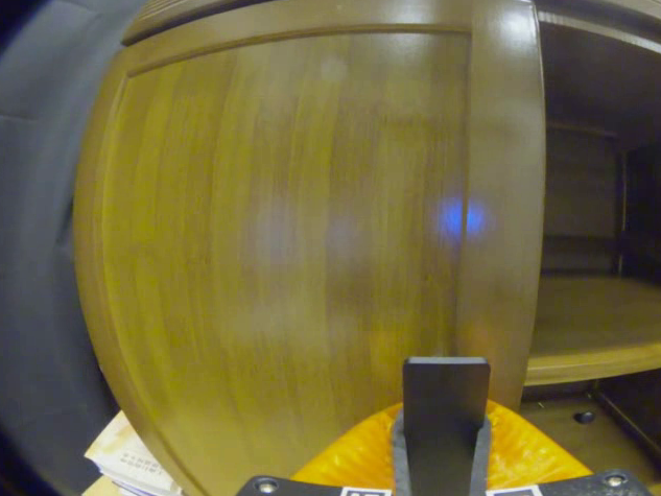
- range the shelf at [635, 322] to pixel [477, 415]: 9 inches
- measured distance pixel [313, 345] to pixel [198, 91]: 7 inches
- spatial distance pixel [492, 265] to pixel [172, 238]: 7 inches
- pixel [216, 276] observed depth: 7 inches
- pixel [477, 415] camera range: 4 inches
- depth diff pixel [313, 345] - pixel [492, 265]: 1 inch
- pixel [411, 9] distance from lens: 5 inches
